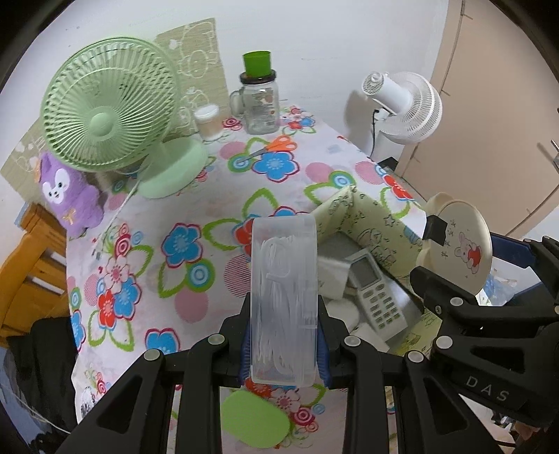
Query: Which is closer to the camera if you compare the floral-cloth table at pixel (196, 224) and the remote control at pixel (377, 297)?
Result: The remote control
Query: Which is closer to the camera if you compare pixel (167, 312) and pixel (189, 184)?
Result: Pixel (167, 312)
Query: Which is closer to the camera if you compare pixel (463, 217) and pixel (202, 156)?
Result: Pixel (463, 217)
